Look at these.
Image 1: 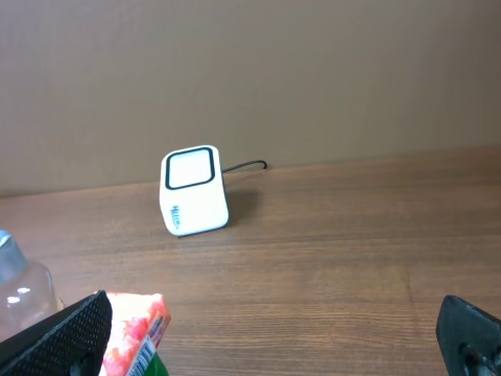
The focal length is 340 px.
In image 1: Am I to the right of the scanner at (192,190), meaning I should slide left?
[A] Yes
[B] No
A
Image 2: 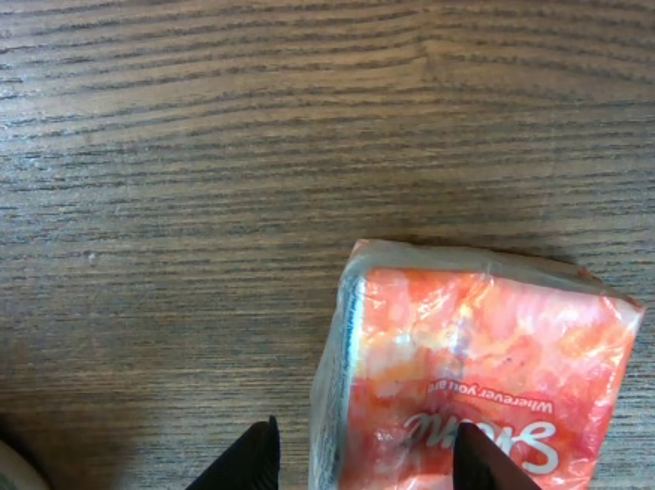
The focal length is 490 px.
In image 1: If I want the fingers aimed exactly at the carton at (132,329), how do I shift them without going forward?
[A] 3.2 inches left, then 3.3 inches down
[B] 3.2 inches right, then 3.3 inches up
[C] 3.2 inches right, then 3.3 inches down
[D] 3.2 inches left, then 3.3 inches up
A
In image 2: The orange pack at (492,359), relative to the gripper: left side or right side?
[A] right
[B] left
A
